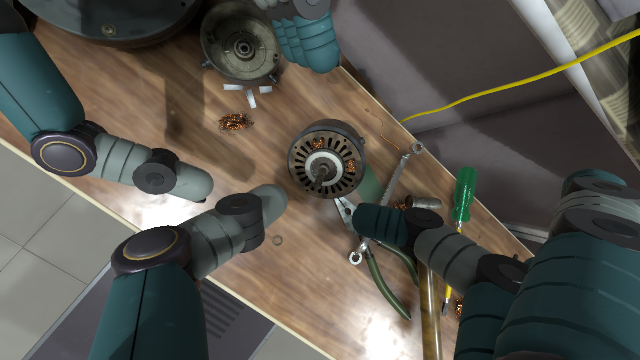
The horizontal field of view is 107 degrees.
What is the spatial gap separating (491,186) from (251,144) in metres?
0.508

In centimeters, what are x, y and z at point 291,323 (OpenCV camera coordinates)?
(-4.0, 20.2, 33.4)

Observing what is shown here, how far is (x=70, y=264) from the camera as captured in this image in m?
0.893

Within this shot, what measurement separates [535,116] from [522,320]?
687 millimetres

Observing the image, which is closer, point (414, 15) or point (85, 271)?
point (414, 15)

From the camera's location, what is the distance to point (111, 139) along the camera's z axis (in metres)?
0.183

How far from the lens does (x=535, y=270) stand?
7.8 centimetres

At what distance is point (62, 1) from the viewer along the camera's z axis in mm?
229

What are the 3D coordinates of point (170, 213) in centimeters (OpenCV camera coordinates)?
(-18.6, 4.2, 29.6)

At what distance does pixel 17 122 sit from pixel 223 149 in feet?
0.561

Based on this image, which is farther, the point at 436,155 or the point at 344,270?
the point at 436,155

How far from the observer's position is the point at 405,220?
157mm

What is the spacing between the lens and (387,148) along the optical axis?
358 millimetres

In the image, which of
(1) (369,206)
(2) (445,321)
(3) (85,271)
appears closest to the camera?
(1) (369,206)

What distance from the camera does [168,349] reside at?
0.078 m

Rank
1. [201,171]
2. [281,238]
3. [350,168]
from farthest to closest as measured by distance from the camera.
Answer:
1. [281,238]
2. [350,168]
3. [201,171]

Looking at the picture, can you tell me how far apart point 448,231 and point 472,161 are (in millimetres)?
578

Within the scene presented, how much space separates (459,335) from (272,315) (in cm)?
28.8

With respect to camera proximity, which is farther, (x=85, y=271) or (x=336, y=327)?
(x=85, y=271)

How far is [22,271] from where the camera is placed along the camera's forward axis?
0.861 m

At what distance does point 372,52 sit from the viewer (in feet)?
2.662

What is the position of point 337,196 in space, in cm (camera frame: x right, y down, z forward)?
(2.1, 2.0, 28.8)

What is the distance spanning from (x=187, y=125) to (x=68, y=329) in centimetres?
81.2
